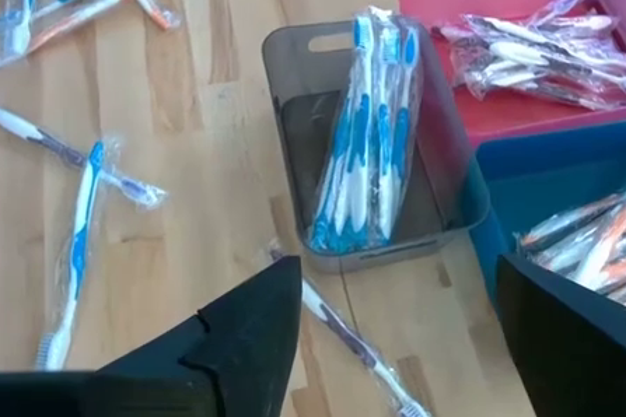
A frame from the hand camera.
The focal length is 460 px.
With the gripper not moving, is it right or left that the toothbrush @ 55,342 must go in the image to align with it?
right
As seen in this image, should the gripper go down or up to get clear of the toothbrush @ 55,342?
up
